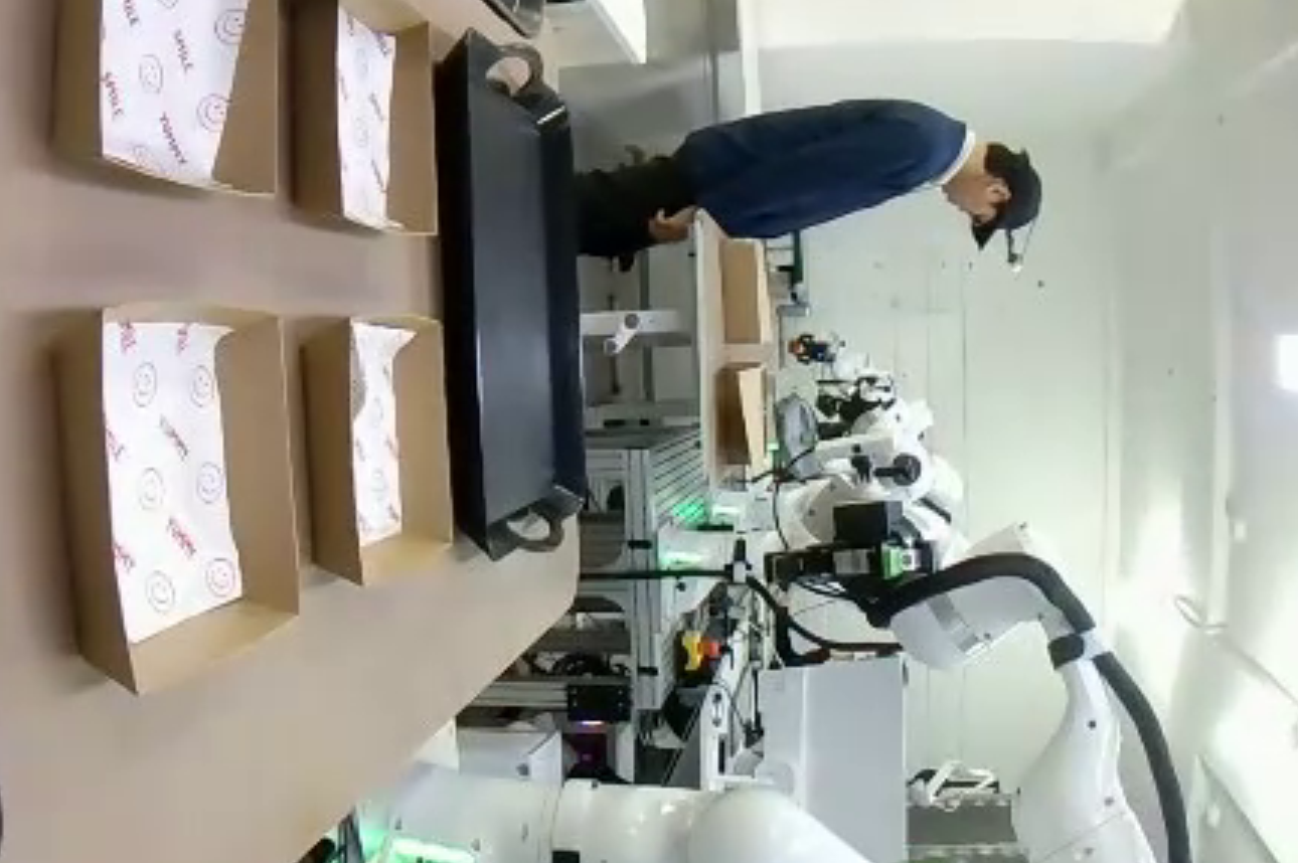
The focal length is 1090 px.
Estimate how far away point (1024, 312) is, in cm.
445.1
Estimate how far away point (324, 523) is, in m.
0.563
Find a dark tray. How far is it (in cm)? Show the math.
Position in the image: (511, 327)
Opposite edges: (501, 48), (520, 546)
Apparent size = sqrt((520 - 501)**2 + (546 - 48)**2) = 498 px
Actual size ~ 40.8 cm
Depth = focal length * actual size / apparent size = 1090 * 40.8 / 498 = 89.3 cm
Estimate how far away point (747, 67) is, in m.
3.632
